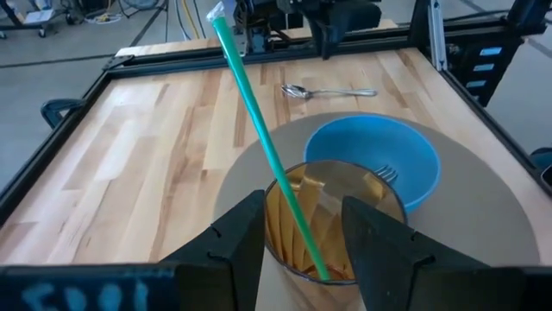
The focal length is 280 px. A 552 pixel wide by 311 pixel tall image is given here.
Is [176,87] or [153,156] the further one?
[176,87]

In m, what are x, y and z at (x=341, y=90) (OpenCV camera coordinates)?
(0.121, -0.131, 0.540)

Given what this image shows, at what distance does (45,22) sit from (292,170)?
15.008 feet

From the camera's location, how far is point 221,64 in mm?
651

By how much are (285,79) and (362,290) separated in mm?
543

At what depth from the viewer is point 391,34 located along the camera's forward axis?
0.666 metres

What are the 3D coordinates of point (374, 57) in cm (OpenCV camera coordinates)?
(21.5, -22.5, 62.2)

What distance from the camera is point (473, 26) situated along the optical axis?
644mm

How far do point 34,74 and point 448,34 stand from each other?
11.455ft

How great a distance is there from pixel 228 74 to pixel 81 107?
30.6cm

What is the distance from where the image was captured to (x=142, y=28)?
3.229 m

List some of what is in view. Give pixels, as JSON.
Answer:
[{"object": "green straw", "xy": [262, 141]}]

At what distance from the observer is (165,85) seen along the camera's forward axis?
0.620m

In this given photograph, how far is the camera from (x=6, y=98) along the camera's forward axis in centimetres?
239.9

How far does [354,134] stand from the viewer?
37.9 centimetres

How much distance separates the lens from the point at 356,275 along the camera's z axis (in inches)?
3.55

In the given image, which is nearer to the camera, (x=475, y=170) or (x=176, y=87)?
(x=475, y=170)

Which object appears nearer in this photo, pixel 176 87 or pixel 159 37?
pixel 176 87
